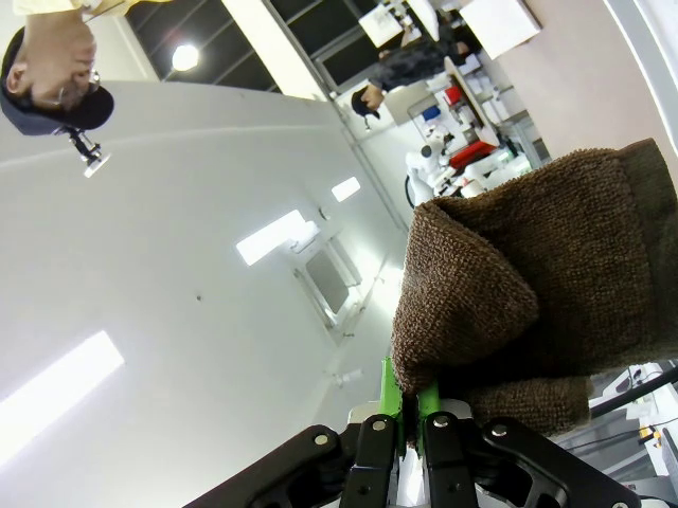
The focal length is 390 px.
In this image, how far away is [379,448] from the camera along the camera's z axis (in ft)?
0.311

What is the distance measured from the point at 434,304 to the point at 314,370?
261.9 cm

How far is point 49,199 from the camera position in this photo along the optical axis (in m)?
1.455

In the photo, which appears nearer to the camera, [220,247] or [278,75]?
[220,247]

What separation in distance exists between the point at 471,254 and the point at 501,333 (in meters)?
0.027

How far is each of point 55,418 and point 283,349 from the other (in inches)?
60.29

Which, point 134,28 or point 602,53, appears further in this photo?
point 134,28

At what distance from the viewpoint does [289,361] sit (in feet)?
8.087

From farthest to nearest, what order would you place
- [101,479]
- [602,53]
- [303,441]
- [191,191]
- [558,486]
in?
[191,191]
[101,479]
[602,53]
[303,441]
[558,486]

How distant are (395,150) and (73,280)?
532.8 centimetres

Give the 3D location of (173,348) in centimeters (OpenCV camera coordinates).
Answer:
(-79.1, 41.0, 176.9)

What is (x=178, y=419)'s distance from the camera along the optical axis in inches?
63.38

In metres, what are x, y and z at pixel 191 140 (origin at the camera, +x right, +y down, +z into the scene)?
(-1.035, -0.915, 2.587)

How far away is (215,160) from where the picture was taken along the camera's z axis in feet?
9.018

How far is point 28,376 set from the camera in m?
1.090

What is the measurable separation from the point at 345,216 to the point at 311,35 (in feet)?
11.961

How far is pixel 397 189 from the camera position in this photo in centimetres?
603.6

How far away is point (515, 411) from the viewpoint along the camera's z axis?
0.374ft

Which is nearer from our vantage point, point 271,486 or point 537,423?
point 271,486

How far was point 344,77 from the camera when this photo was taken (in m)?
5.963

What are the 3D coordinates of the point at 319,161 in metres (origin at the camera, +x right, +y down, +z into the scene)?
(-0.167, -1.244, 4.486)

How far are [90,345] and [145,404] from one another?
14.09 inches

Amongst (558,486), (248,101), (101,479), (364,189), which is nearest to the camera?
(558,486)
